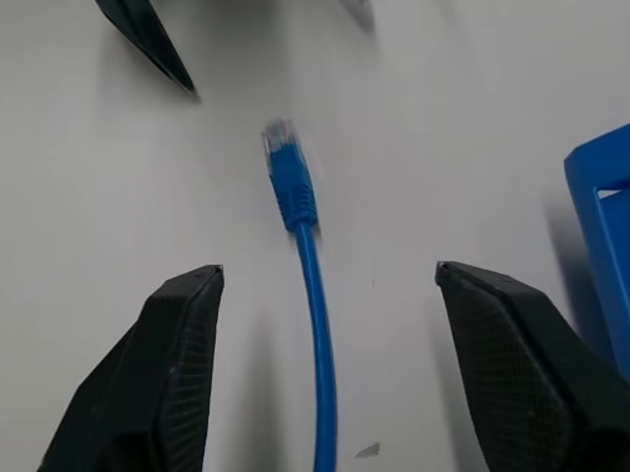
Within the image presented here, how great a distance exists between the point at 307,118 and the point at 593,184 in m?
0.095

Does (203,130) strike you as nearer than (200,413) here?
No

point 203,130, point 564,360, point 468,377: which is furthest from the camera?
point 203,130

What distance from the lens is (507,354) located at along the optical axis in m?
0.075

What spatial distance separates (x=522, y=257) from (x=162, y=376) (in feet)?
0.415

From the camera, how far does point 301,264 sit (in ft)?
0.506

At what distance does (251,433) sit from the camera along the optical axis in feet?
0.438

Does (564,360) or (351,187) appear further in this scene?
(351,187)

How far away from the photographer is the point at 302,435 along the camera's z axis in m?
0.134

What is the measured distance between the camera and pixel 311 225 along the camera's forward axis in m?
0.158

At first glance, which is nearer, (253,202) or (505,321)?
(505,321)

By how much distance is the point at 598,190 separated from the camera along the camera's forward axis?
13.3 cm

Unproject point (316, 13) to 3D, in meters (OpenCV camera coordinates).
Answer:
(0.001, -0.094, 0.207)

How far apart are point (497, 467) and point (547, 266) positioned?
0.093 metres

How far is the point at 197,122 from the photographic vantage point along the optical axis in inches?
7.03

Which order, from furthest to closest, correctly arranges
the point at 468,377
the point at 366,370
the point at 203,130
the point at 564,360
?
the point at 203,130 > the point at 366,370 > the point at 468,377 > the point at 564,360

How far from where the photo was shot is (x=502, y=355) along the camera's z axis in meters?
0.076

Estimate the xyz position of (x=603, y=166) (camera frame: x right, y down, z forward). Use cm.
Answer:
(7.5, -1.8, 13.2)

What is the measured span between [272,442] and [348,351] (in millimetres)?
33

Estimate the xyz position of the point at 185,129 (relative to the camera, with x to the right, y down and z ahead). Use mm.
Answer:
(-47, -39, 177)

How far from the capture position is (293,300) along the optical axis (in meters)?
0.150

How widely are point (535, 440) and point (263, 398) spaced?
85 millimetres

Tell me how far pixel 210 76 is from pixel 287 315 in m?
0.101
